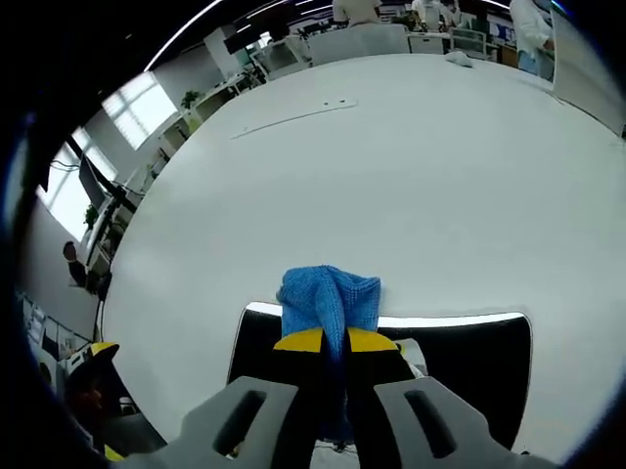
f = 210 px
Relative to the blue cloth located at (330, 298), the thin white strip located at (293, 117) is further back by 242 mm.
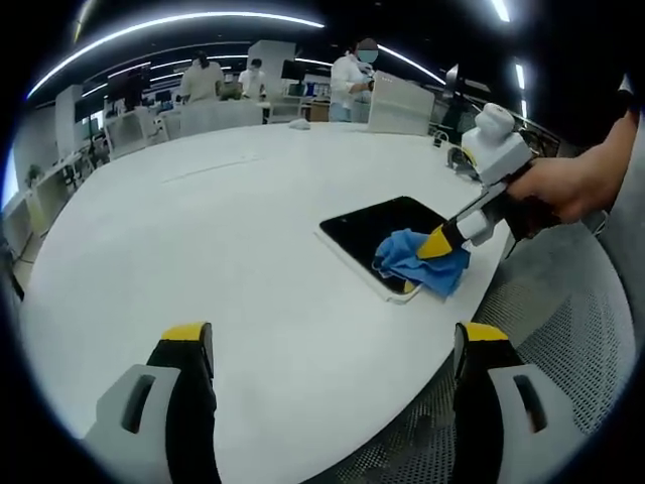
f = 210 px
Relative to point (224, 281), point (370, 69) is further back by 1035 mm.
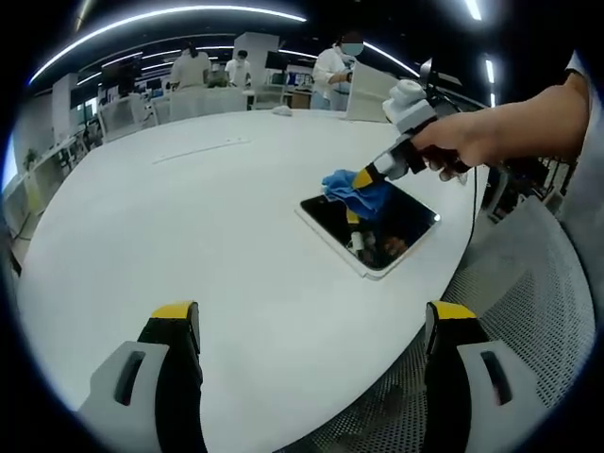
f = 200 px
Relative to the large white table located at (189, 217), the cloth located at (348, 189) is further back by 73 mm.
